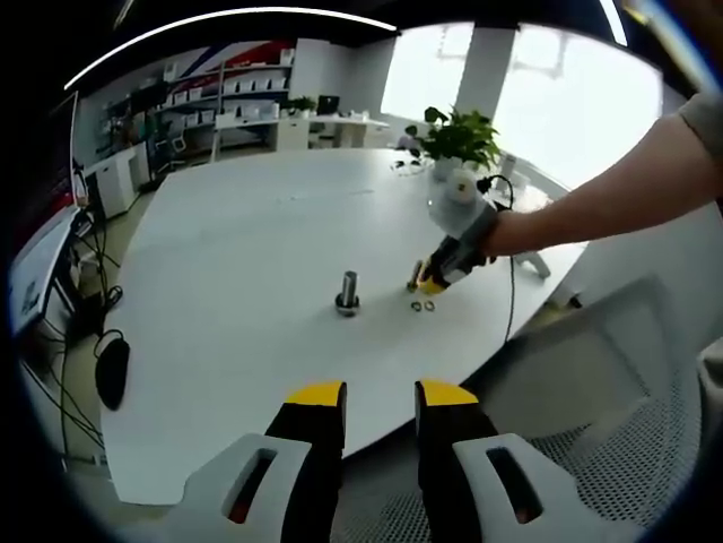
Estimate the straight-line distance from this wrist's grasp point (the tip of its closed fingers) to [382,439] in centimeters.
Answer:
16.1

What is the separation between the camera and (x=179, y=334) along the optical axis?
0.815ft

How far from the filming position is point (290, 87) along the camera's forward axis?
344.4cm

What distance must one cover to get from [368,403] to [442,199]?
0.833 feet

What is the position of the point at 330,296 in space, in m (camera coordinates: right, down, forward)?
(-0.072, 0.030, 0.363)

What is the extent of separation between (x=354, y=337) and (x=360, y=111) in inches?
193.86

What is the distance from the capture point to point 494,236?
0.904 ft

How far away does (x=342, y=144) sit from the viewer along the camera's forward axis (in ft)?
10.515

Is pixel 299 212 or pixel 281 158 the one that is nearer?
pixel 299 212

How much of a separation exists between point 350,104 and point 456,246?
5179mm

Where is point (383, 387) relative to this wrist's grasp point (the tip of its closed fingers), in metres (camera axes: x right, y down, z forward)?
(0.010, 0.083, 0.144)

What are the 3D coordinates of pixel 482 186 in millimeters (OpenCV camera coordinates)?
(129, -112, 259)

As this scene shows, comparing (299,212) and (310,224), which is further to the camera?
(299,212)

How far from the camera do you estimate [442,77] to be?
248.1 cm

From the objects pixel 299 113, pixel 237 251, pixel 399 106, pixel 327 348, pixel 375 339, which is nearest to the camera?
pixel 327 348

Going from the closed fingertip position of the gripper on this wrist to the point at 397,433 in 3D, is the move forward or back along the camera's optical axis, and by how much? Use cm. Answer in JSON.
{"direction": "forward", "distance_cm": 10.5}

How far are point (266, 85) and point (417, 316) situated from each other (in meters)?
5.220

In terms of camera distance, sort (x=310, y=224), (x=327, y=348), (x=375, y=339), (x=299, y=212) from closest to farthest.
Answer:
(x=327, y=348) → (x=375, y=339) → (x=310, y=224) → (x=299, y=212)

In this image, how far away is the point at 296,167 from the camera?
0.803 meters

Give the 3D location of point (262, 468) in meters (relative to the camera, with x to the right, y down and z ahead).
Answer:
(-0.035, 0.058, 0.049)

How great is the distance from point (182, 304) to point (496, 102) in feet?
10.698

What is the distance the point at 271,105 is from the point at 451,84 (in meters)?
2.462

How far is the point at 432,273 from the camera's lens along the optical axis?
379 mm

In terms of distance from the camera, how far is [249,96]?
3.170 m

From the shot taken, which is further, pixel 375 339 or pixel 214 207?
pixel 214 207

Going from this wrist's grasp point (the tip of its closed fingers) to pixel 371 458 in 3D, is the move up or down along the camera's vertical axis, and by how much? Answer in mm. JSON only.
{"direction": "down", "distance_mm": 144}

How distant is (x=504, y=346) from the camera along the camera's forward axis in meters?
0.350
